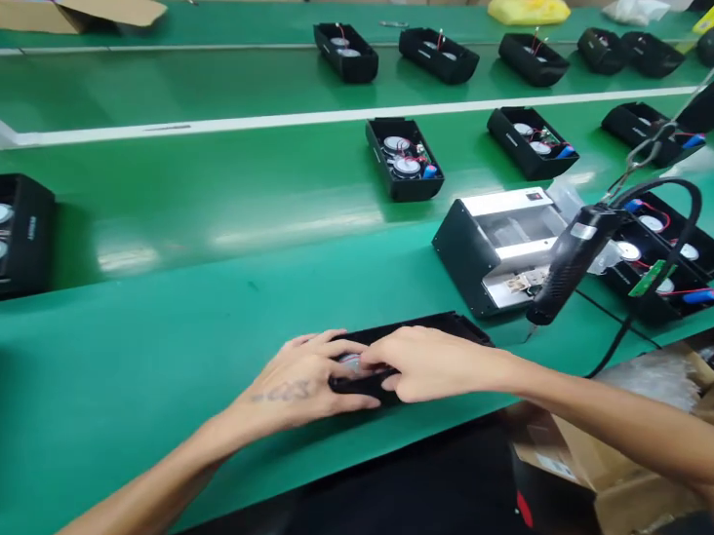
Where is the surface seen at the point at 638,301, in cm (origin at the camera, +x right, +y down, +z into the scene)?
(47.7, 7.4, 45.3)

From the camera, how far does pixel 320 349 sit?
314 mm

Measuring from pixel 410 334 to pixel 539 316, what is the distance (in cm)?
19.2

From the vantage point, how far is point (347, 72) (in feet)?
2.570

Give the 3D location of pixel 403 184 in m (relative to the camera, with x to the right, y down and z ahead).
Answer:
(0.085, -0.194, 0.549)

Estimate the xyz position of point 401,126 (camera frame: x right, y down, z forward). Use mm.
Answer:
(88, -358, 608)

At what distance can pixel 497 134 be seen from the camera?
660mm

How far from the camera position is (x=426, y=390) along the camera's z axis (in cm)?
23.4

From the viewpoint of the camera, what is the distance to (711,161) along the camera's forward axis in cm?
68.3

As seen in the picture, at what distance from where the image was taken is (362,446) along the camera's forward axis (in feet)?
1.094

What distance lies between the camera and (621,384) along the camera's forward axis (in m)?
0.700

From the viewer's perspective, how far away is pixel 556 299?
0.334 meters

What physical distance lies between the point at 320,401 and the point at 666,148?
3.251ft

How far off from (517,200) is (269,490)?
525 mm

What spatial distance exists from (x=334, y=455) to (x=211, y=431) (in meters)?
0.165

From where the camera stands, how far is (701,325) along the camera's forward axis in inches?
16.99
